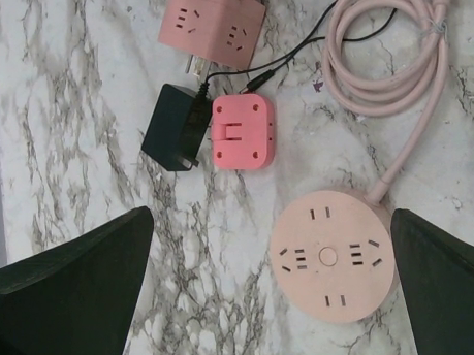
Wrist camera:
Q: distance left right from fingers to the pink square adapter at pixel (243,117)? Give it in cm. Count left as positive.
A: +3.3
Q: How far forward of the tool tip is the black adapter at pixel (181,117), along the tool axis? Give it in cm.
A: 18.8
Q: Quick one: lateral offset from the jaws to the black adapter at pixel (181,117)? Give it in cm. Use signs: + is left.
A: +9.0
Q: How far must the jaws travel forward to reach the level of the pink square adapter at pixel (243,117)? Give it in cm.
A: 17.6
